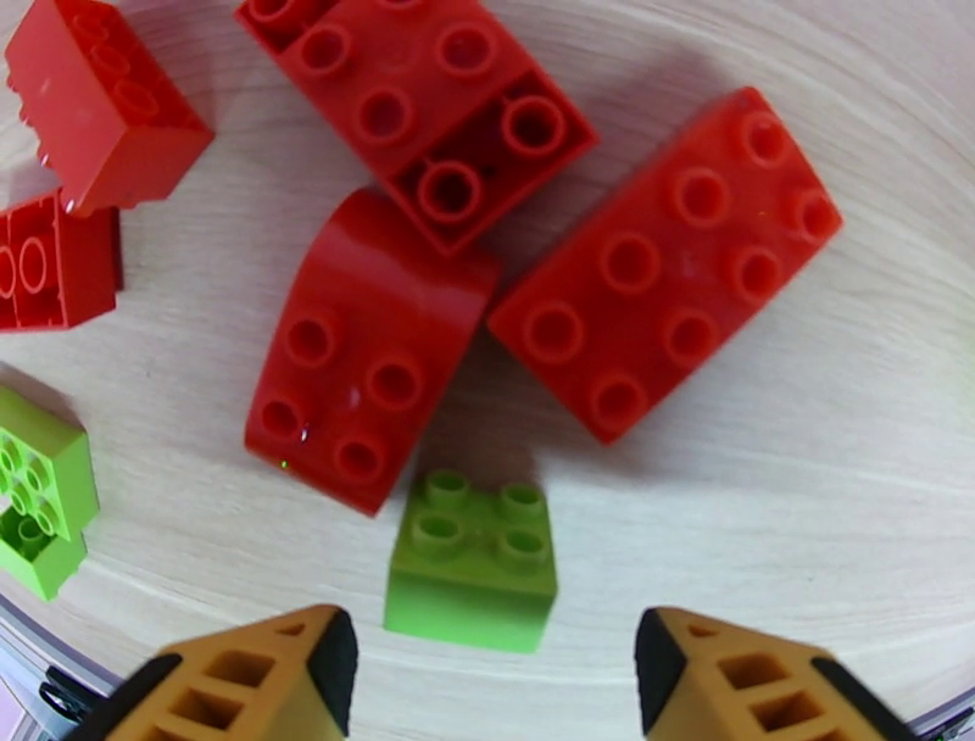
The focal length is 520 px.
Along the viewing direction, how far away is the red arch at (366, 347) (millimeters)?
approximately 84 mm
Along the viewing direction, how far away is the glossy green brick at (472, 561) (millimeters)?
approximately 91 mm
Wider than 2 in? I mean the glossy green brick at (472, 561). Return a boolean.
false
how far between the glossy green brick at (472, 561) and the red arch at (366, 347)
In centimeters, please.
approximately 4.3 cm
